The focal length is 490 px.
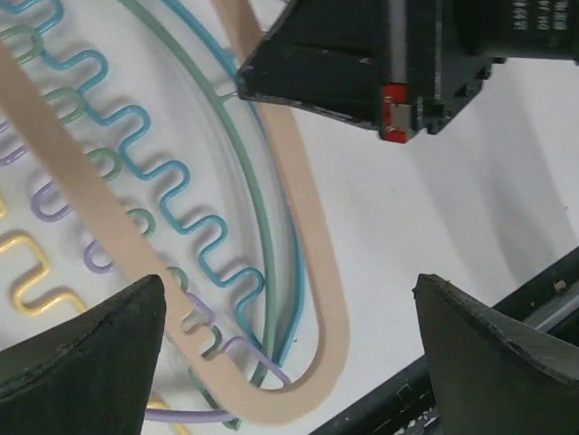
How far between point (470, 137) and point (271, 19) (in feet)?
0.704

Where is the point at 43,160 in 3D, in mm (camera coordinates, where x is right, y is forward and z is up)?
(-89, 179, 21)

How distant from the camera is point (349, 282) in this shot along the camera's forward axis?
1.321 feet

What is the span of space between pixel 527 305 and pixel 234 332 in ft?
0.967

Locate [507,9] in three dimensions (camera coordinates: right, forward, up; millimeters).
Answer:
(59, 133, 56)

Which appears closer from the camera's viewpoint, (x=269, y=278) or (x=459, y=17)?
(x=459, y=17)

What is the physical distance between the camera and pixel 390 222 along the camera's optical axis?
0.424 metres

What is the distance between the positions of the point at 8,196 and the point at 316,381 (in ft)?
0.782

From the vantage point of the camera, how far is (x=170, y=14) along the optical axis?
0.378 metres

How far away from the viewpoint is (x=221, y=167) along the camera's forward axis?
0.376 m

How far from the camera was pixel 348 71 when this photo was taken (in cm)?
17.8

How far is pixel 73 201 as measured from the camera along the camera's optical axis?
18.4 cm

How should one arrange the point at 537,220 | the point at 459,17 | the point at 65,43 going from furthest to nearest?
the point at 537,220, the point at 65,43, the point at 459,17

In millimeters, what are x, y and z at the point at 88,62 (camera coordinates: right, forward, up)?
(-143, 351, 110)

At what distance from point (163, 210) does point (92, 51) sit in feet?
0.403

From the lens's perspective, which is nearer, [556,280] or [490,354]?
[490,354]

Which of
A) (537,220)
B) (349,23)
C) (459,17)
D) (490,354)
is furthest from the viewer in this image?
(537,220)

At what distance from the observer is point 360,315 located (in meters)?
0.403

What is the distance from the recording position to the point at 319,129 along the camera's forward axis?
411mm

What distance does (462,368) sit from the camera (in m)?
0.109

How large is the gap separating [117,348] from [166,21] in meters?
0.325

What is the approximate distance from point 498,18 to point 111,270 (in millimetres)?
283

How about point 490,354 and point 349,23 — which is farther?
point 349,23
